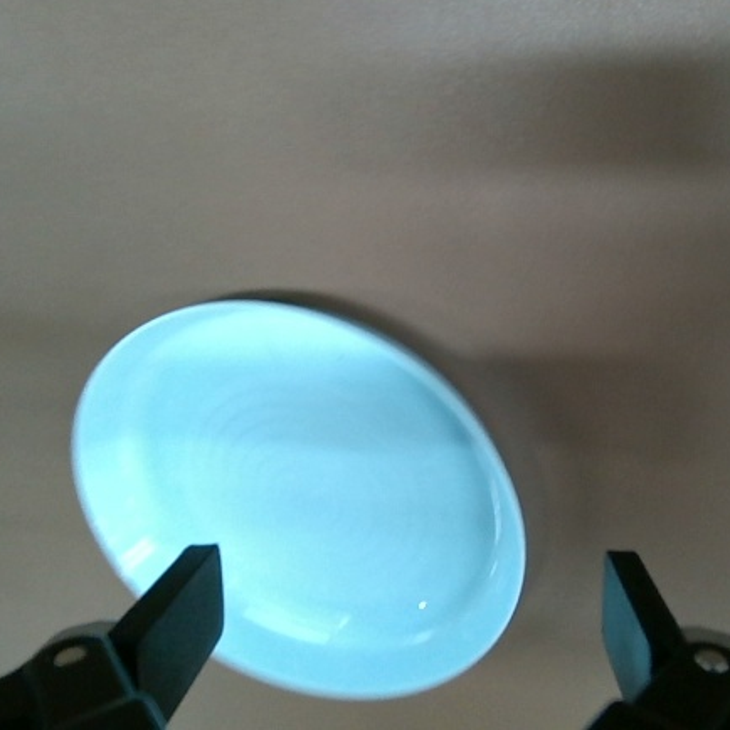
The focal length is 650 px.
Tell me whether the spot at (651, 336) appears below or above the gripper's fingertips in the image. above
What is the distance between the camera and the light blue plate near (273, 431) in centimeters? 25.5 cm
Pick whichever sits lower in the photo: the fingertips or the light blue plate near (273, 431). the fingertips
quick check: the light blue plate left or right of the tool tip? left
